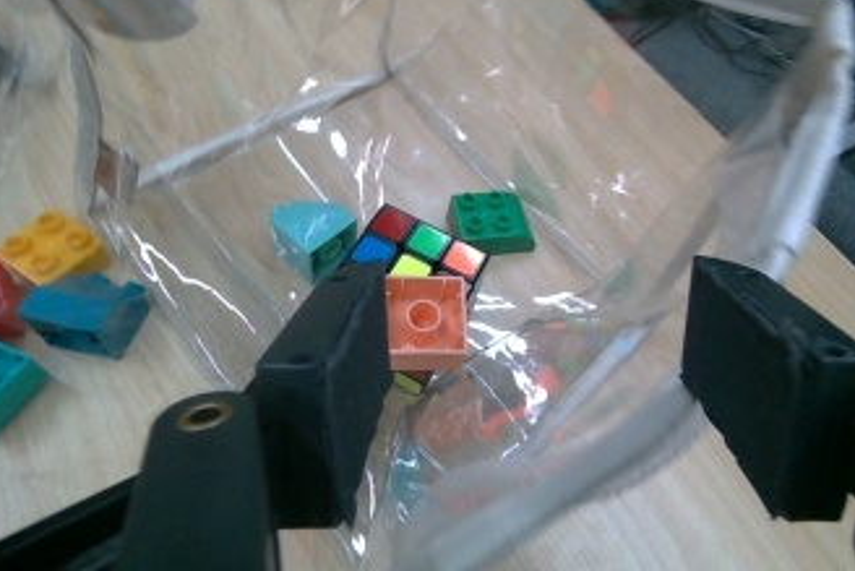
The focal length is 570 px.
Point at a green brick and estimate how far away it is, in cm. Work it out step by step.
Position in the image: (493, 220)
Edge pixels: (447, 222), (527, 222)
Apparent span = 527 - 447 = 80 px
Actual span ≈ 4.6 cm
Distance = focal length * actual span / apparent span = 570 * 4.6 / 80 = 32.8 cm
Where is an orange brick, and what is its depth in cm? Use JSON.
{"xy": [426, 322], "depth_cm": 21.8}
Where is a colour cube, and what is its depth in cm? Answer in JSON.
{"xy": [423, 243], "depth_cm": 25.4}
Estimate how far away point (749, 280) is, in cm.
8.7
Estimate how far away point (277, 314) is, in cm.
28.1
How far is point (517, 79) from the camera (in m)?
0.418
